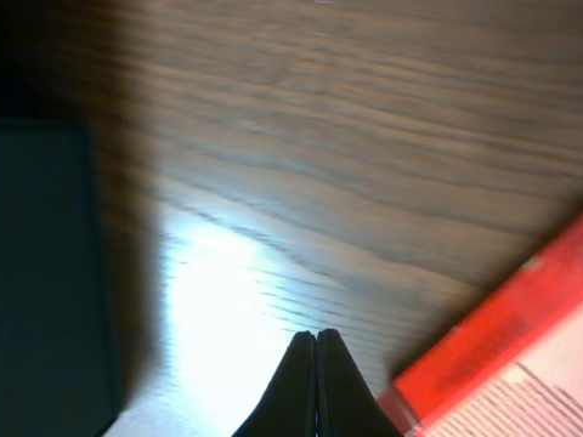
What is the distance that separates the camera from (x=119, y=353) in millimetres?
241

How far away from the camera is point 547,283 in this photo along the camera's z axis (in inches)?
5.77

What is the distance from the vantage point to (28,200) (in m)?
0.171

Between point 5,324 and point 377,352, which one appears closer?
point 5,324

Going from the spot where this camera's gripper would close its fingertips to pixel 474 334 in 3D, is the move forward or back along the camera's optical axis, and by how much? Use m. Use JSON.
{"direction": "forward", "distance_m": 0.066}

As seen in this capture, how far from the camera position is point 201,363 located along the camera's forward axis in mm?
228

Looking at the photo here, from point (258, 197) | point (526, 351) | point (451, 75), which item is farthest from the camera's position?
point (258, 197)

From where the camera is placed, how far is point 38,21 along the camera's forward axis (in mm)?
203

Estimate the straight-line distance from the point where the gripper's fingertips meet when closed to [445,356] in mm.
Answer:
99

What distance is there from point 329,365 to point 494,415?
117mm

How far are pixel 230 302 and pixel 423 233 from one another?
0.107 meters

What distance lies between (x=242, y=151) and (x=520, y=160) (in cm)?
12.6

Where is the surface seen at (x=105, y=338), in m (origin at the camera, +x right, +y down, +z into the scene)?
(-0.104, 0.067, 0.225)

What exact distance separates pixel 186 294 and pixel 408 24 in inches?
6.82

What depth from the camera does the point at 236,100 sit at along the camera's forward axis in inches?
7.43

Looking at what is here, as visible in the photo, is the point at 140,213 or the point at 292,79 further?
the point at 140,213

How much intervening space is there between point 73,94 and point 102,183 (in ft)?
0.157

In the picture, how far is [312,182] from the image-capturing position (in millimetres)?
189

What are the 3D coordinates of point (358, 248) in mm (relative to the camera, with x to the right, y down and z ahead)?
(33, 14, 191)

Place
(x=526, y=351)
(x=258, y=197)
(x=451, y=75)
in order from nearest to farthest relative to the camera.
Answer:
(x=526, y=351), (x=451, y=75), (x=258, y=197)

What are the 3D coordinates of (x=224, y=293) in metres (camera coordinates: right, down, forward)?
(-0.036, 0.040, 0.214)

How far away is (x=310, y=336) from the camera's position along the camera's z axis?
3.44 inches

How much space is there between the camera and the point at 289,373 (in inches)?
2.76

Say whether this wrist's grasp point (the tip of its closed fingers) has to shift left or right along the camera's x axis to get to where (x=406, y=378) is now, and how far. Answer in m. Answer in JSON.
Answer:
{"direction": "right", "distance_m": 0.048}

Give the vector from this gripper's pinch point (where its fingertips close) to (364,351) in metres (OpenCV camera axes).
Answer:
(0.034, 0.035, 0.108)

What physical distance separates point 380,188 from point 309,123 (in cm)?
4.5

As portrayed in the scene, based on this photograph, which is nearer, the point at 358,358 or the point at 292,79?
the point at 292,79
